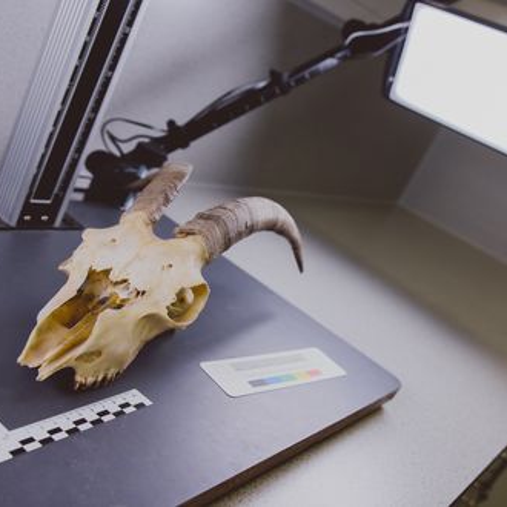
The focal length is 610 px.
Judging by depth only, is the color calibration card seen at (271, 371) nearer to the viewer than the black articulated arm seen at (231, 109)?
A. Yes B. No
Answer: A. Yes
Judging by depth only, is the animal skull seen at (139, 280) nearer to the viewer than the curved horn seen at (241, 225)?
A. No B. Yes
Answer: B. Yes
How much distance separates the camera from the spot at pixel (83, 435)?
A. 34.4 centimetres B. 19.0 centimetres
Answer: A. 34.4 centimetres
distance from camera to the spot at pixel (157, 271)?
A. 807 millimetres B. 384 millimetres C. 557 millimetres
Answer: B. 384 millimetres
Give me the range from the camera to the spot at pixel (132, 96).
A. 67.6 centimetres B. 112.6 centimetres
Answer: A. 67.6 centimetres
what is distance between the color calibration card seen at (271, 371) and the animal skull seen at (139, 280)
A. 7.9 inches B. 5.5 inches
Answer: B. 5.5 inches
